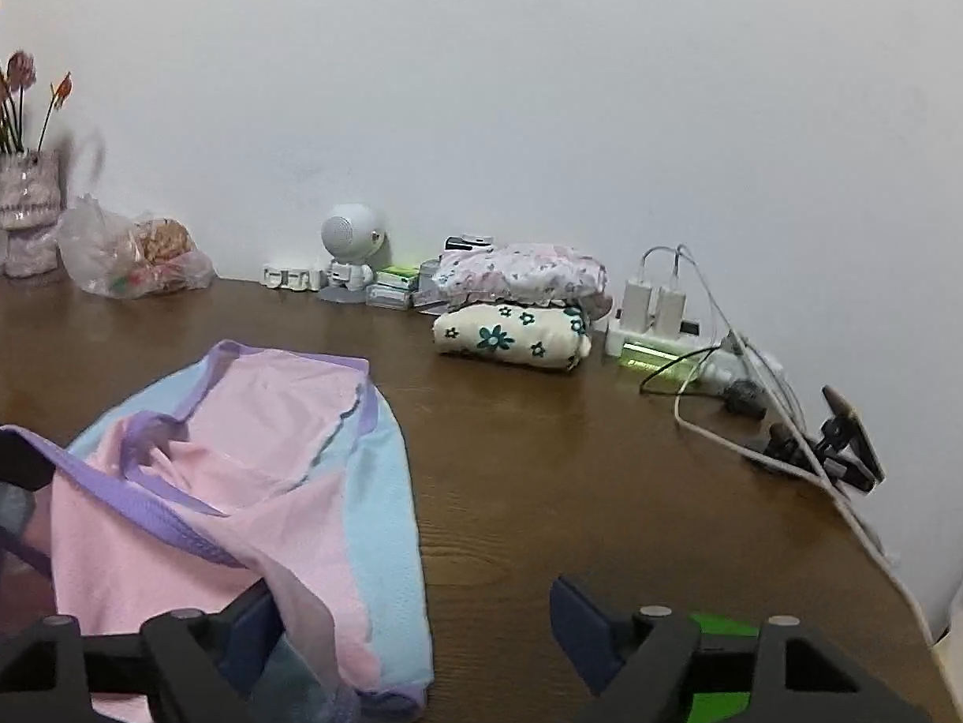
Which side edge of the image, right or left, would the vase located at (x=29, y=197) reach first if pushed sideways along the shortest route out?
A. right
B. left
B.
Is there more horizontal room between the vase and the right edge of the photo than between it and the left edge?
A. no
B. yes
B.
